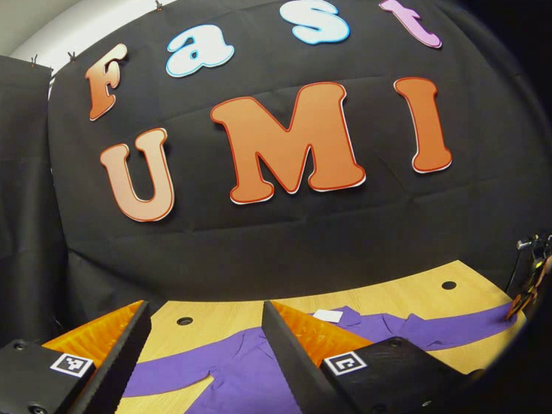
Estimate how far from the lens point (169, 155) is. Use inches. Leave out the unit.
26.3

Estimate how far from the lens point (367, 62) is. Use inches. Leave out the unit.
21.7

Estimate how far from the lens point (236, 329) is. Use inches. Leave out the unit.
24.8

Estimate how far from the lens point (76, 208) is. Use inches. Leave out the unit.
29.0

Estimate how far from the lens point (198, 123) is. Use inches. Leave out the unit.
25.2

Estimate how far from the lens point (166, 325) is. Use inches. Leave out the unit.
25.8

